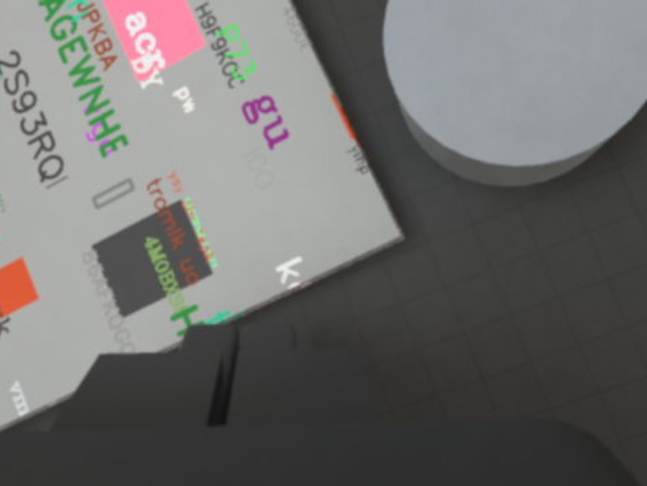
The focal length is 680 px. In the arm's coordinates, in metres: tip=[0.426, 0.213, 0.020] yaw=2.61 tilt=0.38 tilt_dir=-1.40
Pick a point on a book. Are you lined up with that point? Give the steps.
Book: pixel (97, 191)
Spot straight below the gripper: (289, 348)
Error right in the image: about -0.053 m
Error up in the image: about 0.047 m
Image right, in the arm's axes = (cos(yaw), sin(yaw)) = (cos(2.61), sin(2.61)) = (-0.862, 0.507)
Image up, in the arm's axes = (-sin(yaw), cos(yaw)) = (-0.507, -0.862)
Move = error right * image right + error up * image up = -0.053 * (-0.862, 0.507) + 0.047 * (-0.507, -0.862) = (0.022, -0.067) m
Goal = tip + move = (0.426, 0.213) + (0.022, -0.067) = (0.448, 0.146) m
Length of the move = sqrt(0.022^2 + (-0.067)^2) = 0.071 m
Lined up (within 0.02 m)? 0.071 >= 0.02, so no
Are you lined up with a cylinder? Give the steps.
Cylinder: pixel (522, 78)
Spot straight below the gripper: (289, 348)
Error right in the image: about 0.064 m
Error up in the image: about 0.064 m
Image right, in the arm's axes = (cos(yaw), sin(yaw)) = (cos(2.61), sin(2.61)) = (-0.862, 0.507)
Image up, in the arm's axes = (-sin(yaw), cos(yaw)) = (-0.507, -0.862)
Move = error right * image right + error up * image up = 0.064 * (-0.862, 0.507) + 0.064 * (-0.507, -0.862) = (-0.088, -0.023) m
Goal = tip + move = (0.426, 0.213) + (-0.088, -0.023) = (0.338, 0.190) m
Length of the move = sqrt((-0.088)^2 + (-0.023)^2) = 0.091 m
Lined up (within 0.02 m)? 0.091 >= 0.02, so no
